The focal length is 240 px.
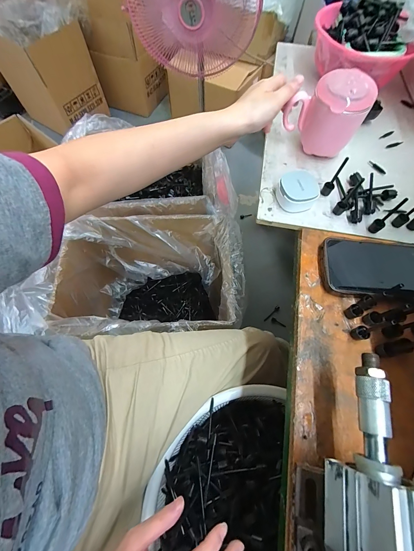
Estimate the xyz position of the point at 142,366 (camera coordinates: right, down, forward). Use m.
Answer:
(-0.101, 0.143, 0.382)

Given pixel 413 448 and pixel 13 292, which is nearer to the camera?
pixel 413 448

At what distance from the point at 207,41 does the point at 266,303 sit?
89.2cm

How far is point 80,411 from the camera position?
0.287m

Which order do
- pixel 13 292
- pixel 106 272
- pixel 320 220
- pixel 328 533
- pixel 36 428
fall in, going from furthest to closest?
pixel 106 272, pixel 13 292, pixel 320 220, pixel 36 428, pixel 328 533

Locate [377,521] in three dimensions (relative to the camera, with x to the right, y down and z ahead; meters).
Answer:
(0.108, 0.157, 0.154)

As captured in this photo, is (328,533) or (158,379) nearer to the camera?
(328,533)

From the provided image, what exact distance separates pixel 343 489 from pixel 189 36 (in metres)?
0.945

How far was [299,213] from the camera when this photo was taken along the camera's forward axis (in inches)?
14.05

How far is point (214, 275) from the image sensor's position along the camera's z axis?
77.9 cm

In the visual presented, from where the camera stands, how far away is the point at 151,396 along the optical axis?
1.224ft

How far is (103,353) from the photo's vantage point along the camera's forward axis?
1.271 ft

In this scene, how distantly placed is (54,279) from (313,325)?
57.5 centimetres

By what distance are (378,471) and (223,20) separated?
3.004 ft

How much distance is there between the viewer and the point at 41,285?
58.5cm

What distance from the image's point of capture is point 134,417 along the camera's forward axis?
0.356 m

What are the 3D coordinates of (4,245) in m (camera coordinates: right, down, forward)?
(-0.145, -0.021, 0.173)

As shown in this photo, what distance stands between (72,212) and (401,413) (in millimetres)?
413

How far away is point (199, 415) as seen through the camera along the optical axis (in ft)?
1.339

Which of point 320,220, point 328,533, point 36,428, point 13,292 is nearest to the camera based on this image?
point 328,533

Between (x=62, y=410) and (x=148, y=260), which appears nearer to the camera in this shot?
(x=62, y=410)

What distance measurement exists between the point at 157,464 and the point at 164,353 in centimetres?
16.3

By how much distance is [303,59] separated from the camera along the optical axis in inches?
21.16
